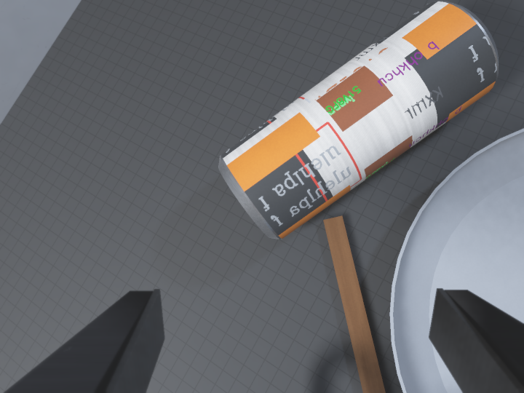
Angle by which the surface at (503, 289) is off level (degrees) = 0
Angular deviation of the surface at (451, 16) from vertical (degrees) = 79
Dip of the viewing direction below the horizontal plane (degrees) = 72
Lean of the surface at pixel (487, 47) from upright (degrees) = 56
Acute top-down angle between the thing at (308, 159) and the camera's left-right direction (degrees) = 34
